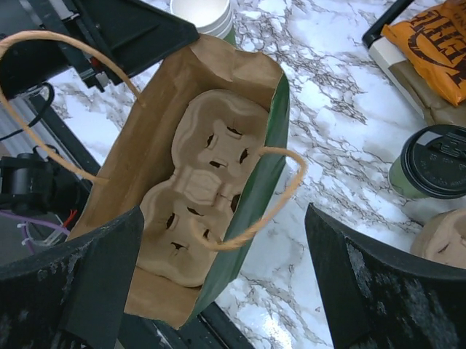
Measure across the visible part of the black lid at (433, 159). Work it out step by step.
Actual size ≈ 8.4 cm
Edge pixels: (433, 126), (433, 197)
Size in pixels = 197 - 126 = 71 px
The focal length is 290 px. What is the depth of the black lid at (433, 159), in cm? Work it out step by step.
Depth = focal length × actual size / size in pixels = 290 × 8.4 / 71 = 34.3 cm
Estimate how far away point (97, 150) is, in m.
0.552
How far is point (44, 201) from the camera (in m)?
0.430
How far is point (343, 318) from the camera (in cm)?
9.9
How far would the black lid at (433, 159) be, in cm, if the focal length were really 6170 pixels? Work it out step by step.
Depth = focal length × actual size / size in pixels = 6170 × 8.4 / 71 = 730.0 cm
